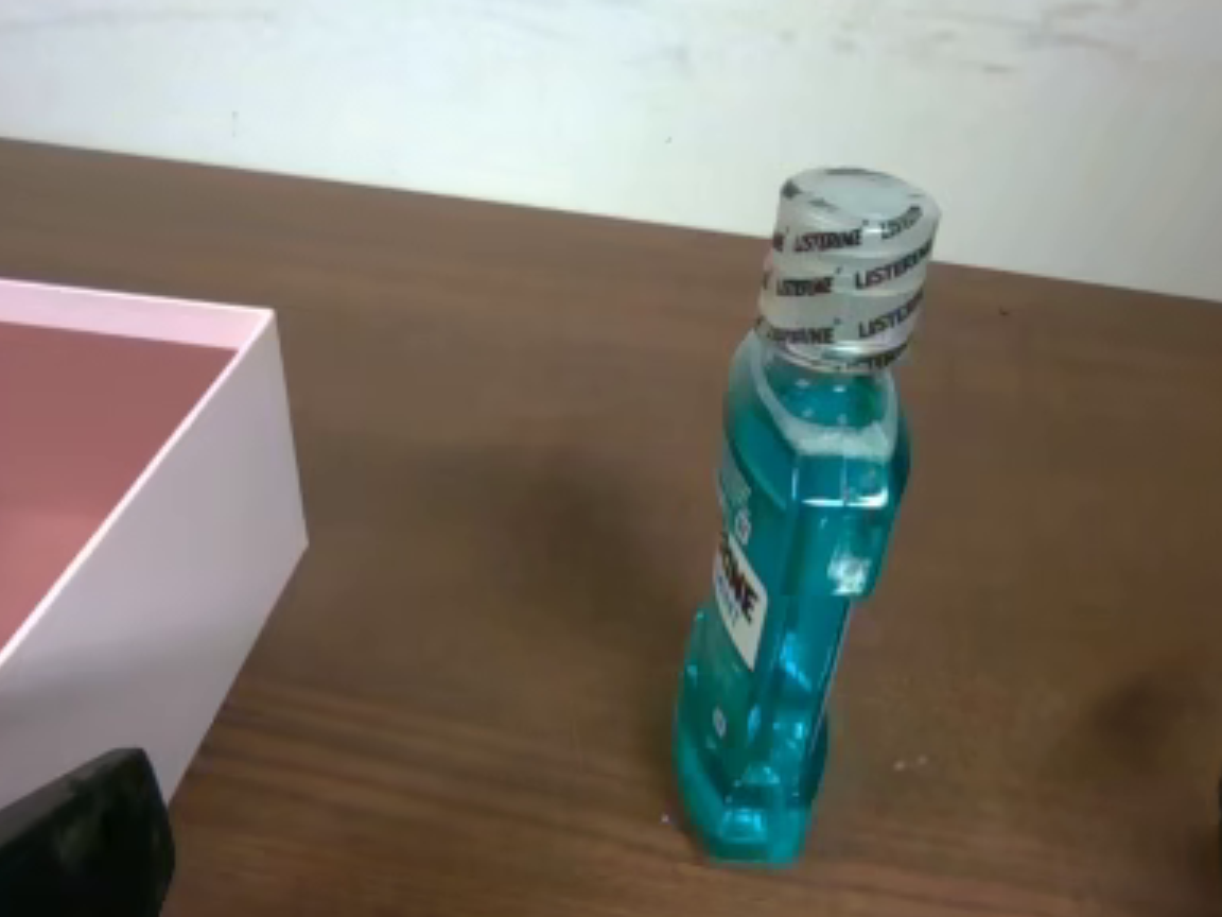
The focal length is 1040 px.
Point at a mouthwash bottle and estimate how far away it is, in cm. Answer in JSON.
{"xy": [793, 546], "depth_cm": 21.1}
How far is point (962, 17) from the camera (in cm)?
54.7
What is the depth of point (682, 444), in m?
0.439
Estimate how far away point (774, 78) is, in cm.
57.6
